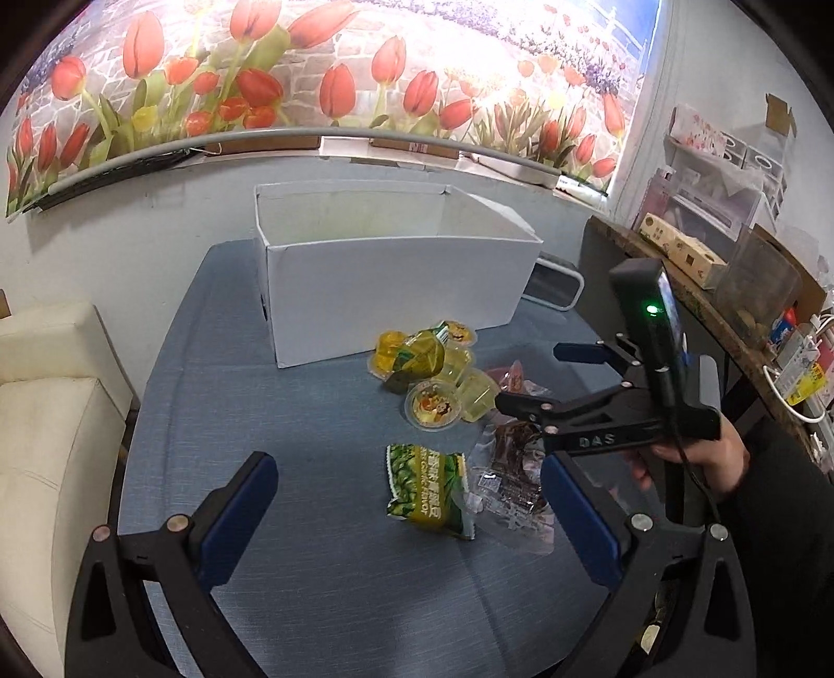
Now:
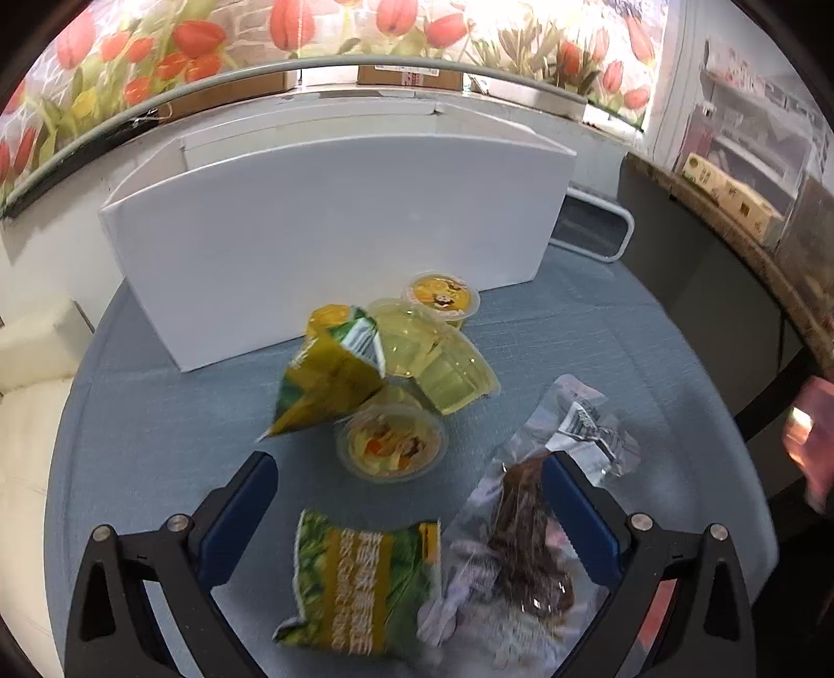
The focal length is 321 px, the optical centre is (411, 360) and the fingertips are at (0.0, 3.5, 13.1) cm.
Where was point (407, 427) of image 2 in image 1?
[445, 395]
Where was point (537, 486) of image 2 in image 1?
[515, 436]
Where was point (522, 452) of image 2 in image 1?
[505, 420]
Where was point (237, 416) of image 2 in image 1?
[328, 400]
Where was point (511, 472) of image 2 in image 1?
[499, 428]
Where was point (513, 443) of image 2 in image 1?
[499, 416]
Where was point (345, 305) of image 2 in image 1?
[401, 332]
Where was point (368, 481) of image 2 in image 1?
[420, 432]
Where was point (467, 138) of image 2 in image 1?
[473, 238]
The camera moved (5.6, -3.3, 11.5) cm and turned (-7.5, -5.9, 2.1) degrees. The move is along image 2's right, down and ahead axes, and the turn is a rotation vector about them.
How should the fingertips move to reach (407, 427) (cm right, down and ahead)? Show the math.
Match in image 1: (445, 395)
Lens distortion: small
Corrected for the turn = (445, 395) rotated by (7.5, 5.9, -2.1) degrees = (479, 351)
Shift in y = 351 - 427 = -76 px
Pixels from centre = 351 - 360 = -9 px
Depth = (focal length * move down - pixels from centre * move ahead) / shift = (321 * (-3.3) - (-9) * 11.5) / (-76) = (-1059.3 - (-103.5)) / (-76) = -955.8 / (-76) = 12.6 cm
Right of the camera = (x - centre x) * depth / focal length = (407 - 411) * 12.6 / 321 = -0.2 cm
Down from the camera = (y - centre y) * depth / focal length = (427 - 360) * 12.6 / 321 = 2.6 cm
From the fingertips = (right, down, depth) - fingertips = (-0.2, 2.6, 12.6) - (0.0, 3.5, 13.1) = (-0.2, -0.9, -0.5) cm
If I closed now, would that point be between the fingertips? yes
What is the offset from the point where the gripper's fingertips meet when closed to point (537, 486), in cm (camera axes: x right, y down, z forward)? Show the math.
Match in image 1: (515, 436)
Lens distortion: significant, but it mostly cancels in the depth
Corrected for the turn = (515, 436) rotated by (7.5, 5.9, -2.1) degrees = (552, 390)
Shift in y = 390 - 486 = -96 px
Pixels from centre = 390 - 360 = 30 px
Depth = (focal length * move down - pixels from centre * move ahead) / shift = (321 * (-3.3) - 30 * 11.5) / (-96) = (-1059.3 - 345) / (-96) = -1404.3 / (-96) = 14.6 cm
Right of the camera: about 6.4 cm
Down from the camera: about 6.4 cm
From the fingertips = (right, down, depth) - fingertips = (6.4, 6.4, 14.6) - (0.0, 3.5, 13.1) = (6.4, 2.9, 1.5) cm
If I closed now, would that point be between the fingertips? no
